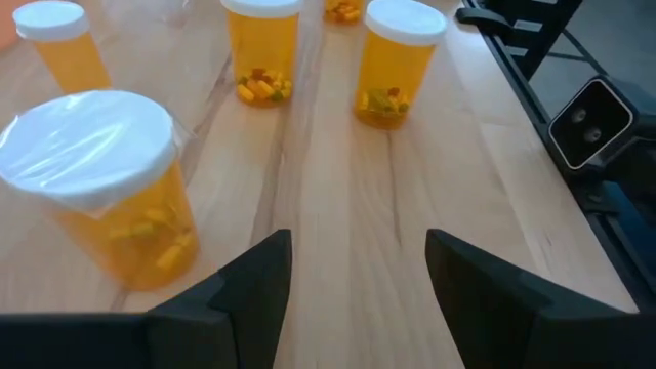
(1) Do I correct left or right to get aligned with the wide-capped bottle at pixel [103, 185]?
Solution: Left.
